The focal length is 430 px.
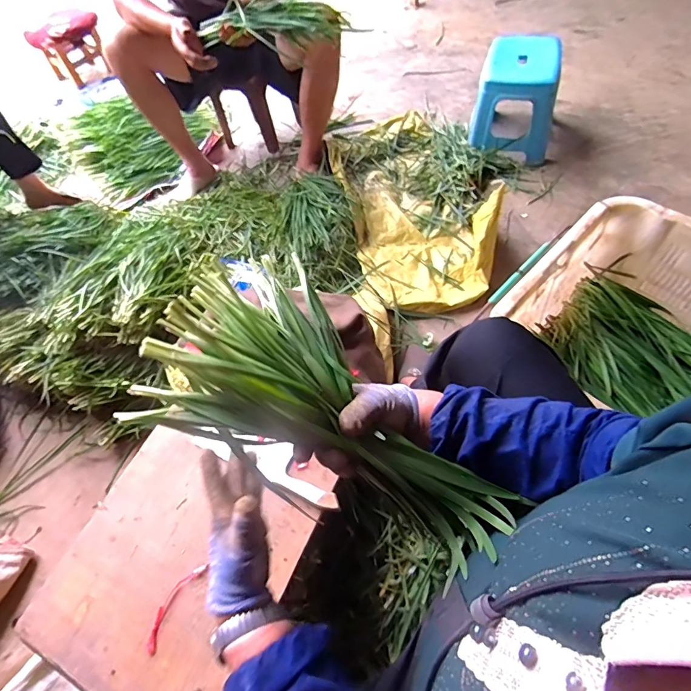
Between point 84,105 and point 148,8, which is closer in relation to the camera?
point 148,8

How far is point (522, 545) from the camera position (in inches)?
12.43

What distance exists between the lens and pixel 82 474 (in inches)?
40.59

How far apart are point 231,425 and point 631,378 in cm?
78.6

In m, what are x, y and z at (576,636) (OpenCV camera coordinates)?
(0.130, 0.164, 0.242)

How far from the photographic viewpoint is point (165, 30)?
1145mm

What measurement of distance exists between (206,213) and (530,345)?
1.170 metres

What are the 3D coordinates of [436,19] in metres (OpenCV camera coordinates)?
(0.454, -1.623, 2.137)

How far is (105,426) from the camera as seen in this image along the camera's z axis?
105.4 centimetres

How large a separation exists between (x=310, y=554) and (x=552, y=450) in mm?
623

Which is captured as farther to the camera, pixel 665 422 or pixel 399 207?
pixel 399 207

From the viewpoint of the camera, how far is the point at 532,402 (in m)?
0.469

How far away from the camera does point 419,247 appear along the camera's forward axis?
1.282 meters

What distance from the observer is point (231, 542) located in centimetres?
40.1

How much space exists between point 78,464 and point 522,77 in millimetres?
1657

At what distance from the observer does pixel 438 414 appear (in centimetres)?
46.8

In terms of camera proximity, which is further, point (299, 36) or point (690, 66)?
point (690, 66)

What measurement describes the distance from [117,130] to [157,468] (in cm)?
149.9

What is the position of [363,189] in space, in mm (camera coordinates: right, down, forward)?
(59, -516, 1417)

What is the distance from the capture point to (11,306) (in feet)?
3.804

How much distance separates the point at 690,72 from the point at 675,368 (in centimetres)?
153.9

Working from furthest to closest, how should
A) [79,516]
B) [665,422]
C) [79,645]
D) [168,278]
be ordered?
[168,278] > [79,516] > [79,645] > [665,422]

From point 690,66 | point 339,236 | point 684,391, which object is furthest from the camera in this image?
point 690,66
